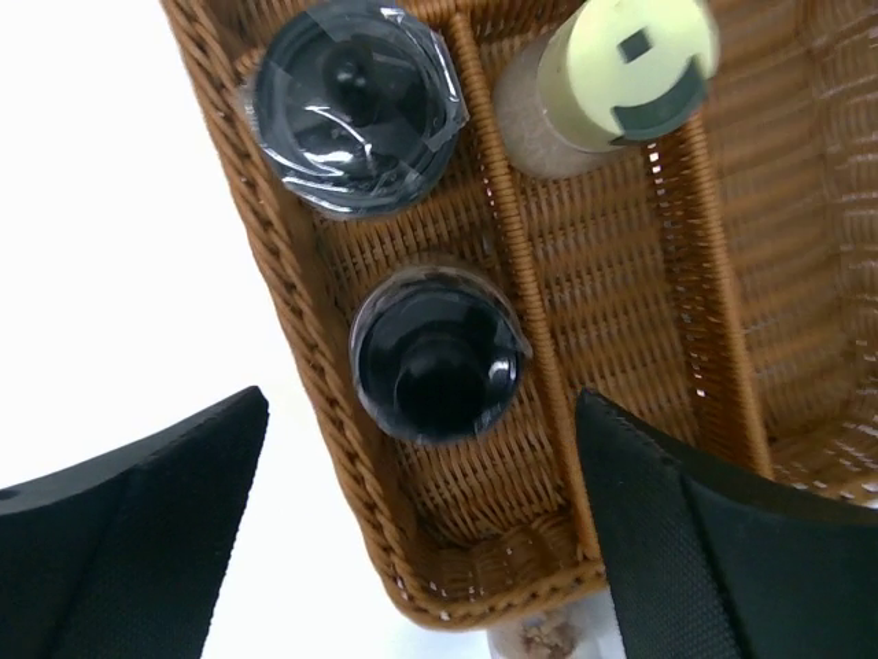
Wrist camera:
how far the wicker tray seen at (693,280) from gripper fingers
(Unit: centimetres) Around 17.6 centimetres, I'd say.
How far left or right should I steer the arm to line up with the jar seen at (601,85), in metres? About 0.055 metres right.
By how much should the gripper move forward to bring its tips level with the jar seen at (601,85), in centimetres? 8.1 centimetres or so.
